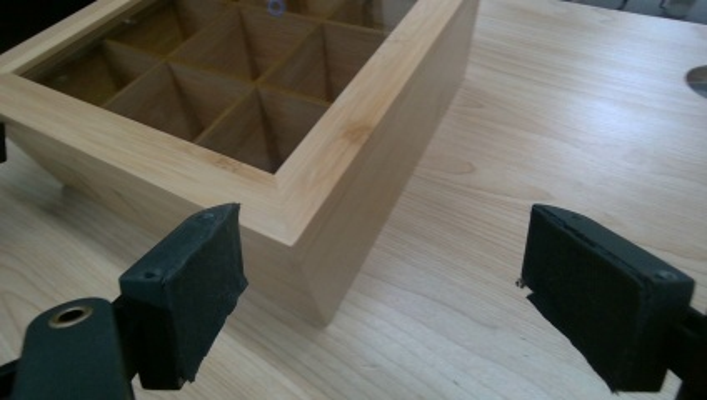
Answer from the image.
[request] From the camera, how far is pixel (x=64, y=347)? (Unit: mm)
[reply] 53 millimetres.
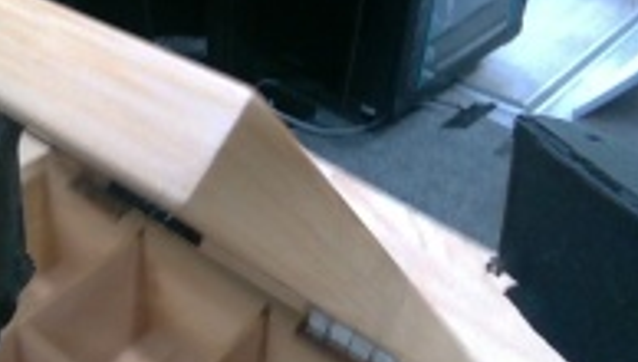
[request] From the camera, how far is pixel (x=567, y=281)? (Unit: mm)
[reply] 91 millimetres.
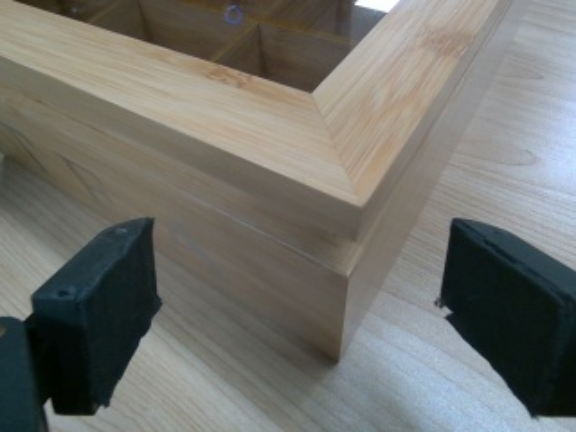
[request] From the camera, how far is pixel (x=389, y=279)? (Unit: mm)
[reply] 166 millimetres.
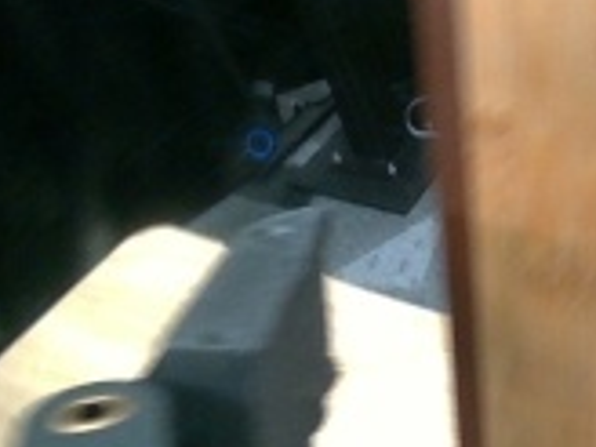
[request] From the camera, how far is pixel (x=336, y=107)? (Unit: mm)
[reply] 1505 millimetres.
